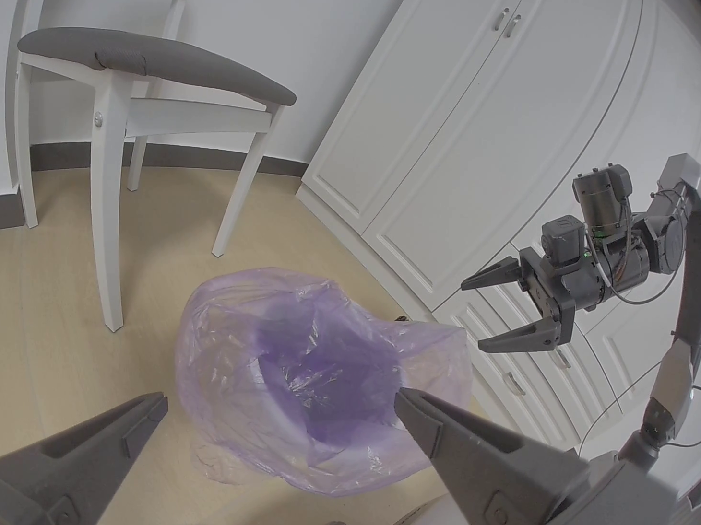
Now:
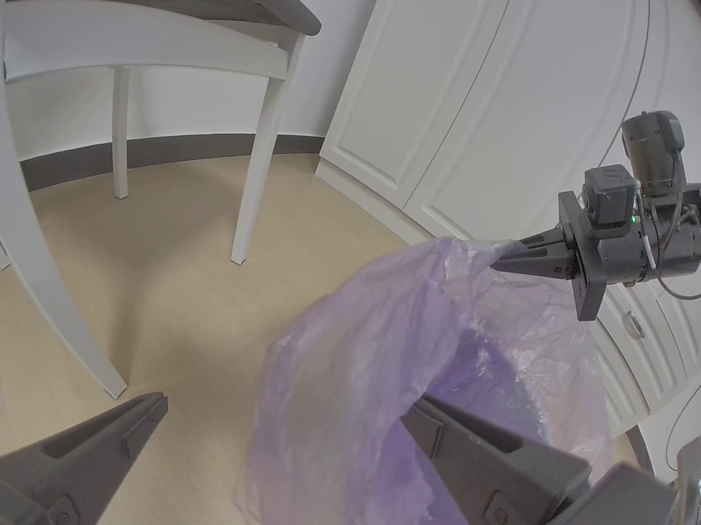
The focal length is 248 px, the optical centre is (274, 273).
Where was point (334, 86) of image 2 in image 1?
[325, 122]
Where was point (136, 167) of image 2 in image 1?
[147, 165]
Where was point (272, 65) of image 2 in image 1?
[259, 123]
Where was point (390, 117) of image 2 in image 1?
[362, 158]
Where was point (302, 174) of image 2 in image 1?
[284, 194]
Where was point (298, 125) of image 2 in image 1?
[288, 151]
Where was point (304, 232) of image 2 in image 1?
[274, 241]
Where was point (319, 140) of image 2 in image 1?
[304, 166]
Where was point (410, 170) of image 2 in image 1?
[371, 204]
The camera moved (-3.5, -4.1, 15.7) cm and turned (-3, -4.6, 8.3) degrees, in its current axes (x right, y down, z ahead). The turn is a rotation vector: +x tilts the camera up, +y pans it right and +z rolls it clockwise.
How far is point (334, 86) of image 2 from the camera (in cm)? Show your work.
In image 1: (325, 122)
Lens distortion: too large to triangulate
Estimated depth ≈ 96.6 cm
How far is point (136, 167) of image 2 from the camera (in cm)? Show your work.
In image 1: (147, 165)
Lens distortion: too large to triangulate
Estimated depth ≈ 69.1 cm
